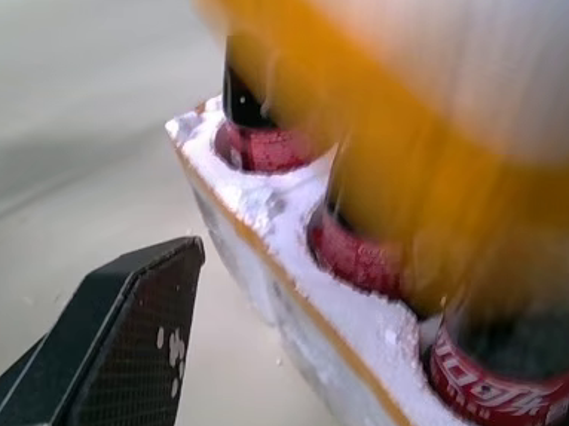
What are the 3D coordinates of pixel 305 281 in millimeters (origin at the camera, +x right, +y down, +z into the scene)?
(9, 27, 234)

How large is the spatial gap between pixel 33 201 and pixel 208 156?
0.657ft

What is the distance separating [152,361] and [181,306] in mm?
14

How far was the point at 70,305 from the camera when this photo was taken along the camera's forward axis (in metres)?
0.07

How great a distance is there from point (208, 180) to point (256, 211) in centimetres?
3.1

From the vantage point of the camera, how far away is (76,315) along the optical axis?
0.07 m

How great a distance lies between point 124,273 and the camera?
0.256ft

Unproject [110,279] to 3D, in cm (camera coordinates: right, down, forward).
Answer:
(-2.2, 0.9, 7.6)

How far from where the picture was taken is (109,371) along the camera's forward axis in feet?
0.22

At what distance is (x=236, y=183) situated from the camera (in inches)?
10.81

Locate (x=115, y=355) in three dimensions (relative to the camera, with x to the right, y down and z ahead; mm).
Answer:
(-19, 16, 68)

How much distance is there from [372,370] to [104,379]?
0.494 ft

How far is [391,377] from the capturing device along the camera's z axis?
201 millimetres

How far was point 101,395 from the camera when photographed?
0.212ft

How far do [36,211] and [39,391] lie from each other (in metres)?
0.39

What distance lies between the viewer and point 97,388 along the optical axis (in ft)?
0.21

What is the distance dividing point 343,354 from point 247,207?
0.08m

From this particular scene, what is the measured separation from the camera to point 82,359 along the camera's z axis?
6.4 cm
